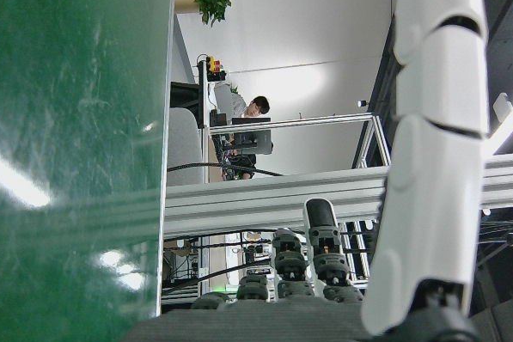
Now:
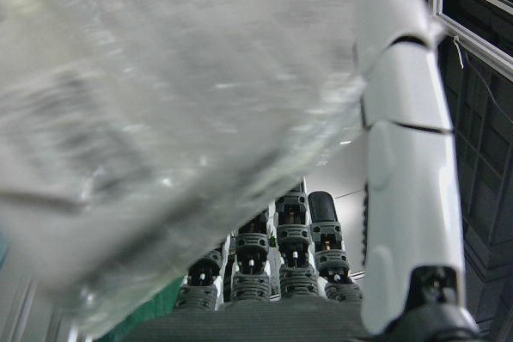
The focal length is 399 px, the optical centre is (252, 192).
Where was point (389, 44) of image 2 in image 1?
moved
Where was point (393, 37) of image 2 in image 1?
moved
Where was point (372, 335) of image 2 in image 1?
on the gripper
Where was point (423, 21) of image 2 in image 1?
moved
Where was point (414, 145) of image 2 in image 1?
moved
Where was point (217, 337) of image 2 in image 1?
on the gripper
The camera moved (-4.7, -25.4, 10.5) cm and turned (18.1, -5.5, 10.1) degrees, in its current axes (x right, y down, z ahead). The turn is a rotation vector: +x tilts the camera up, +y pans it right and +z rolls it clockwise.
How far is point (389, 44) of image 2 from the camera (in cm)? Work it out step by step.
Same point in image 1: it moved, so can't triangulate
Estimated depth ≈ 8.6 cm
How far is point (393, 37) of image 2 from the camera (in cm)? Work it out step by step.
Same point in image 1: it moved, so can't triangulate
Estimated depth ≈ 8.5 cm
